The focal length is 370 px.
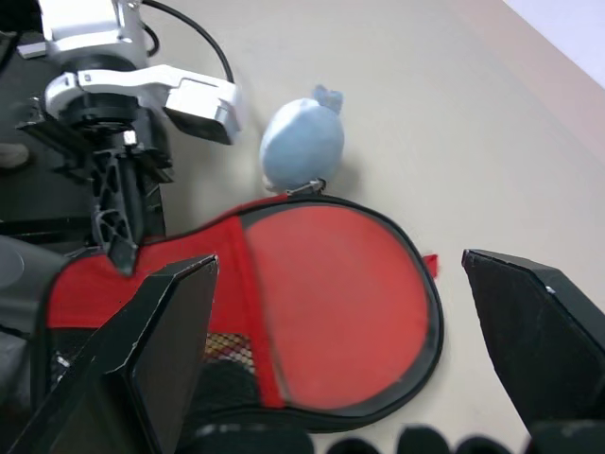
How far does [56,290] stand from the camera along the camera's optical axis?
0.776ft

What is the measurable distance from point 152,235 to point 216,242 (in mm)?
44

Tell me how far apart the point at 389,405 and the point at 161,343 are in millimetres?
224

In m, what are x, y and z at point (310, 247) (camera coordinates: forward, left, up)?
(0.299, -0.010, -0.016)

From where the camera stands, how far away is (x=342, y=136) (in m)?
0.326

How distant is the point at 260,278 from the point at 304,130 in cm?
12.5

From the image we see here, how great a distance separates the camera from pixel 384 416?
246 mm

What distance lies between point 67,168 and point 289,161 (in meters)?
0.161

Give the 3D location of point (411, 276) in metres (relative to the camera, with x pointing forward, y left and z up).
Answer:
(0.309, -0.094, -0.041)

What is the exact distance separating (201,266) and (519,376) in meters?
0.076

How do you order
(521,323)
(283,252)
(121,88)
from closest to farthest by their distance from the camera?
1. (521,323)
2. (121,88)
3. (283,252)

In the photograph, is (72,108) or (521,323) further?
(72,108)

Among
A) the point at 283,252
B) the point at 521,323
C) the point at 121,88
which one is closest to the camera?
the point at 521,323

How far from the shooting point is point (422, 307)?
0.296 meters

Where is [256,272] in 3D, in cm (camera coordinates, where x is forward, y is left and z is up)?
(27.8, 3.1, -3.4)

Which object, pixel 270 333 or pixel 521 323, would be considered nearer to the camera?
pixel 521 323

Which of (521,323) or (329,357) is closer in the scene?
(521,323)

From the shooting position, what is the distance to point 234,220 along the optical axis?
286 mm

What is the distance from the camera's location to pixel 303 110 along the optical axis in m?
0.310

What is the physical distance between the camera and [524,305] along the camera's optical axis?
7.7 cm

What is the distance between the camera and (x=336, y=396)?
244mm

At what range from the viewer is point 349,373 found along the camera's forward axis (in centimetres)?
25.3

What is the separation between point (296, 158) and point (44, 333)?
0.696 ft
